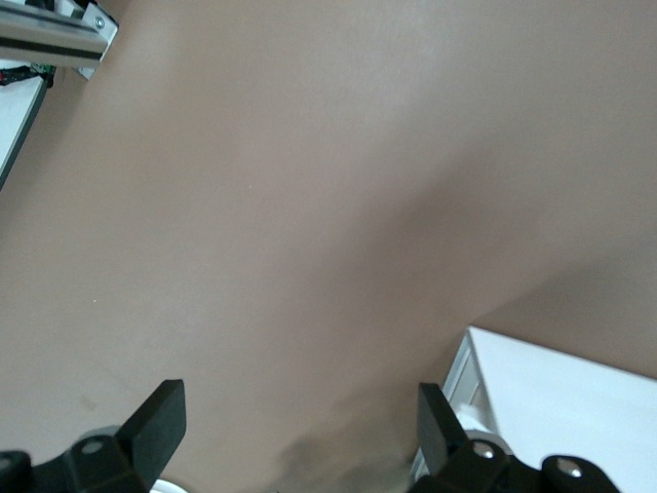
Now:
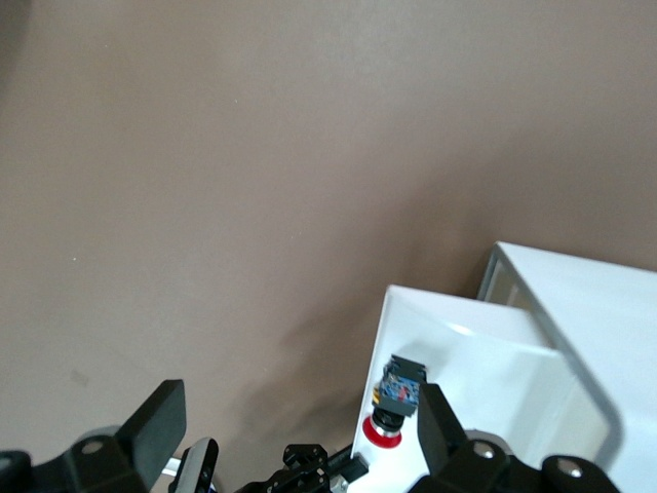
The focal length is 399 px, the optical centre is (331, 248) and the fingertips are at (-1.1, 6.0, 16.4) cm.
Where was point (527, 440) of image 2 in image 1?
out of view
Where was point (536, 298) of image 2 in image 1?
[488, 395]
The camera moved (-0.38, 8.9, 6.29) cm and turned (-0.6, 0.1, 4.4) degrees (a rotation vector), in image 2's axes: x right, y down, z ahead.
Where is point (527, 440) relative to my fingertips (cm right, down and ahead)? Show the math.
Match in image 1: out of view, so can't triangulate
Depth by eye ≈ 33.3 cm
Right of the camera ≈ 16.6 cm
Down from the camera ≈ 16.2 cm
Offset = (right, down, depth) − fingertips = (16.6, 16.2, 33.3) − (-1.1, 6.0, 16.4) = (17.7, 10.2, 16.9) cm
If I closed now, would that point be between the fingertips? no
